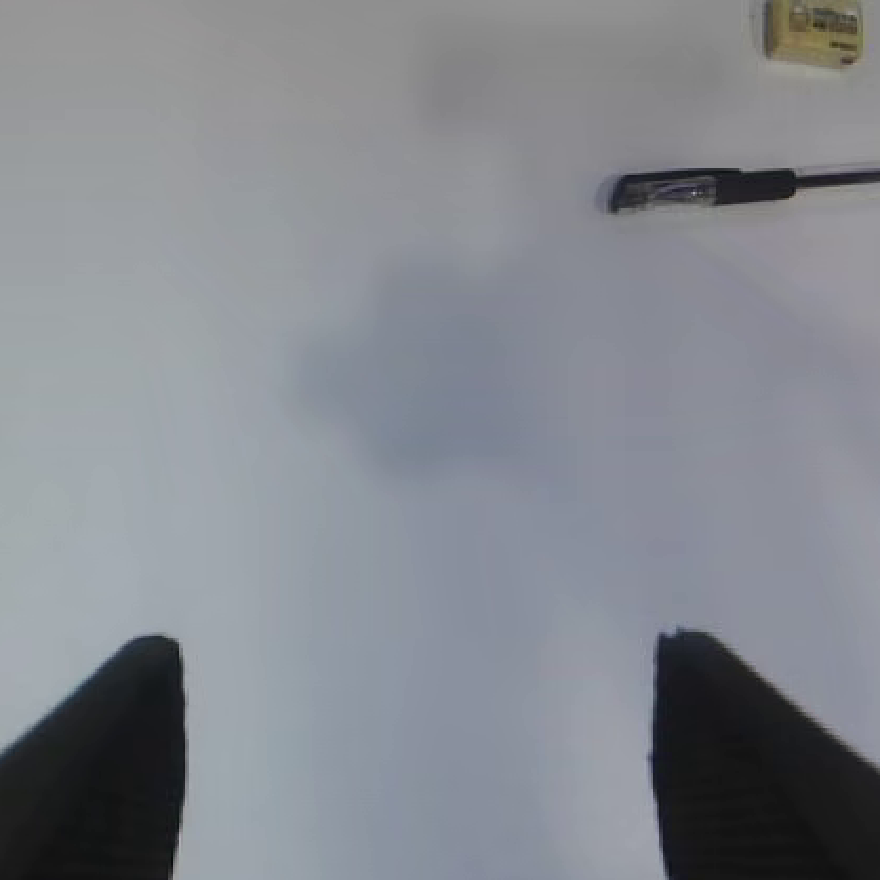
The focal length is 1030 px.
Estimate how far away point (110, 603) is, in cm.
30.2
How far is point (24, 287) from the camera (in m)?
0.309
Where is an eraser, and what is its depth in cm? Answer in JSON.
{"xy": [813, 24], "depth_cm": 36.9}
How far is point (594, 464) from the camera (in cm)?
34.0
